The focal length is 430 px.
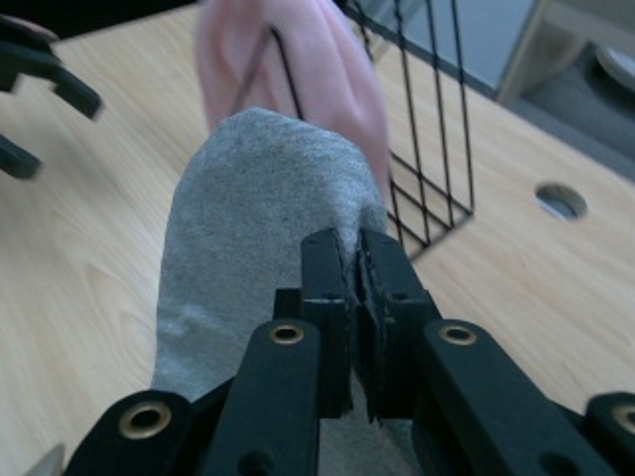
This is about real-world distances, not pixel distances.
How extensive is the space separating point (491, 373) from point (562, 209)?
0.416m

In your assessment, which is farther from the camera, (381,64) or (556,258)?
(381,64)

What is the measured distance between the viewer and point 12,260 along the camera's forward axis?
0.336 m

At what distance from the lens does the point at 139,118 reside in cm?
45.9

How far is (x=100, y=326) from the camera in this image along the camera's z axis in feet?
1.007

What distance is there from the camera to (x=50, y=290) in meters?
0.322

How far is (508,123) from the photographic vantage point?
49.5 cm

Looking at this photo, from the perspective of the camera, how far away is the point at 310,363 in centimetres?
6.2

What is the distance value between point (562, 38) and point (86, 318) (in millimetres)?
1747

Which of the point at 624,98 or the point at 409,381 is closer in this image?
the point at 409,381

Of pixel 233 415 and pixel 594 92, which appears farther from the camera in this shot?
pixel 594 92

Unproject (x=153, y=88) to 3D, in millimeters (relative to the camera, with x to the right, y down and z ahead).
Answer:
(-190, -174, 495)

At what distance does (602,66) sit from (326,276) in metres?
2.140

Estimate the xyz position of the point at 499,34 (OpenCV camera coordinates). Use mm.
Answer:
(584, -655, 1387)

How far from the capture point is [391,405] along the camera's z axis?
0.252ft

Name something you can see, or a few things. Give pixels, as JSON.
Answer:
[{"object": "grey fabric", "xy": [258, 213]}]

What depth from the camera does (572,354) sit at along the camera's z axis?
0.321 meters

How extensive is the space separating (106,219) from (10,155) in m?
0.095
